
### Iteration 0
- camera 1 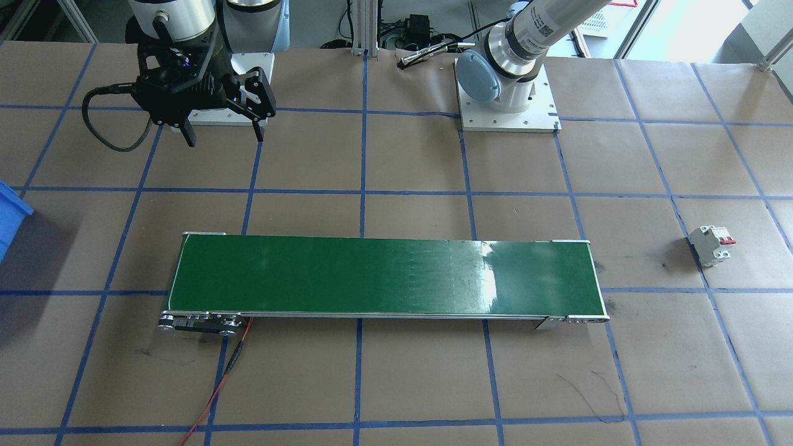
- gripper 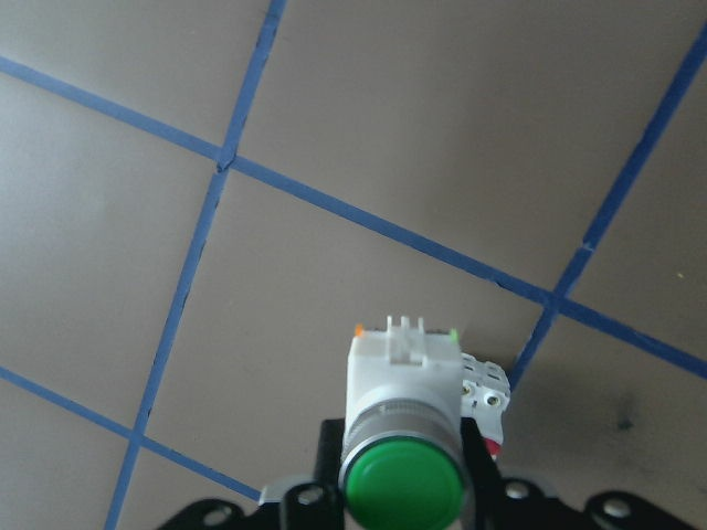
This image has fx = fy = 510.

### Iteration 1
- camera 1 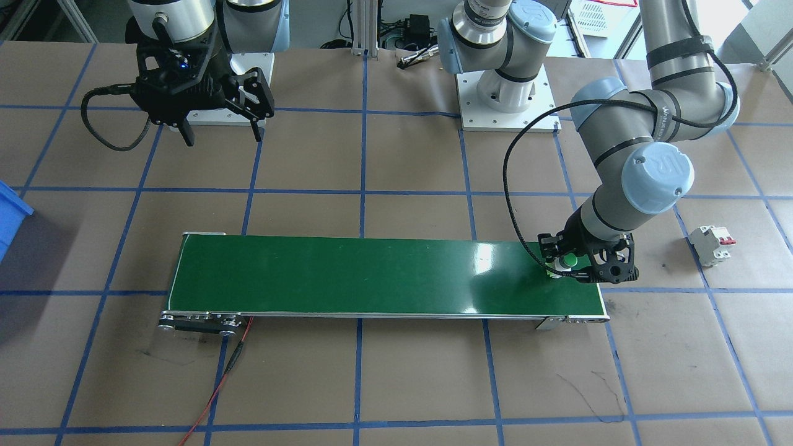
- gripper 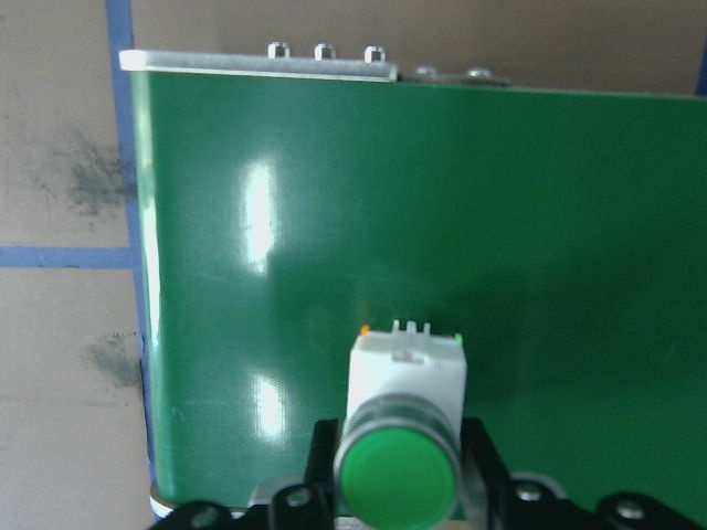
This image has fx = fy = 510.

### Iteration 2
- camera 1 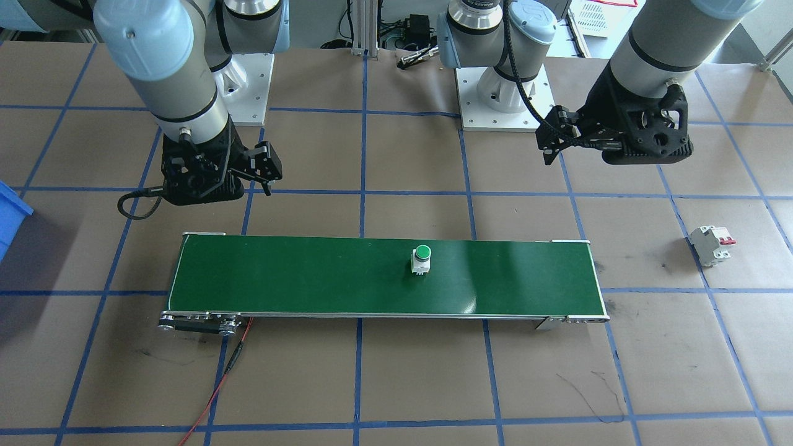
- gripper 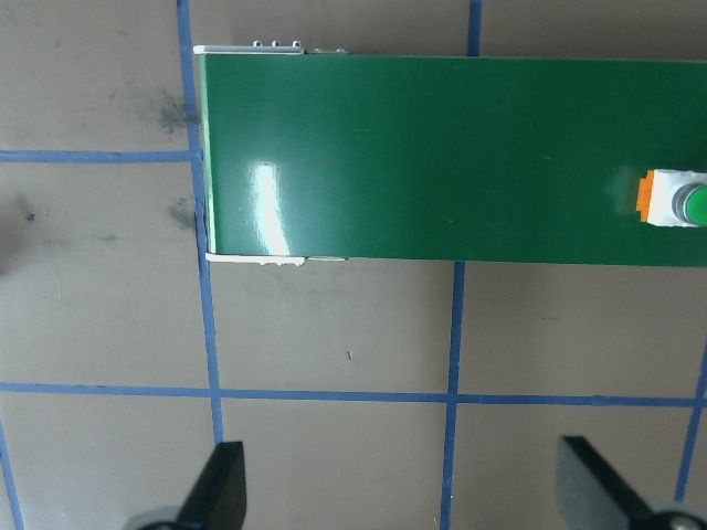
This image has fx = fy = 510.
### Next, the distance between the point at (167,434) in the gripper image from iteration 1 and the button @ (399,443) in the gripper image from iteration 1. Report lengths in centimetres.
10.6 cm

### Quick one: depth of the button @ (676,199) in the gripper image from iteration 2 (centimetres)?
35.7 cm

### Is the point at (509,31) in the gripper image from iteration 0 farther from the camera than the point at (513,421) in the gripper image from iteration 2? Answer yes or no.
no

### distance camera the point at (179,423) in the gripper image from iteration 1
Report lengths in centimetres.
17.7 cm

